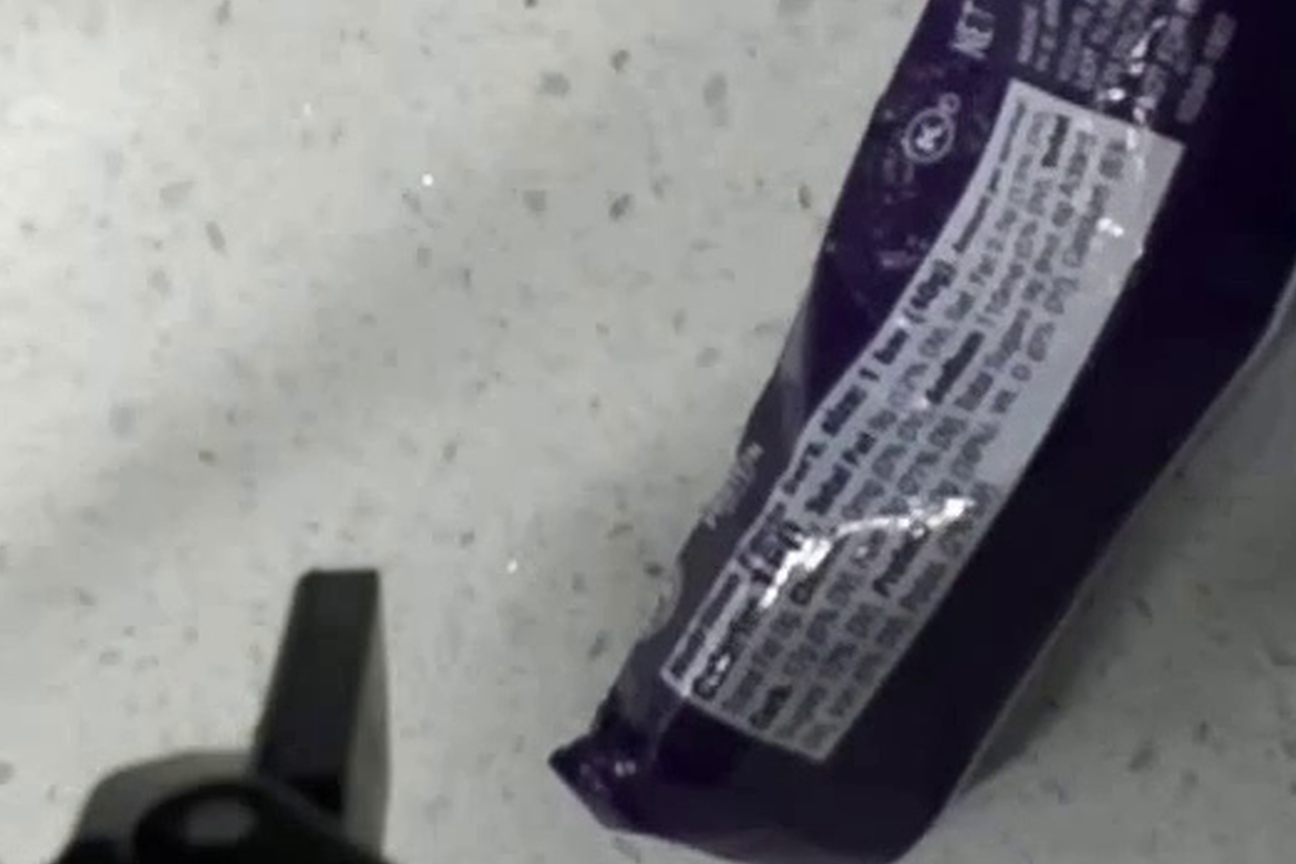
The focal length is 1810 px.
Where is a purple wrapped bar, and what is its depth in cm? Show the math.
Position in the image: (1001, 274)
Opposite edges: (854, 157), (1259, 352)
Span in the image = √((1259 − 854)² + (352 − 157)²) = 449 px
True span ≈ 4.5 cm
Depth = focal length × true span ÷ span in the image = 1810 × 4.5 ÷ 449 = 18.1 cm
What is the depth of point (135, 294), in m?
0.21
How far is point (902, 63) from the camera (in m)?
0.19
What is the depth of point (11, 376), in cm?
21.2
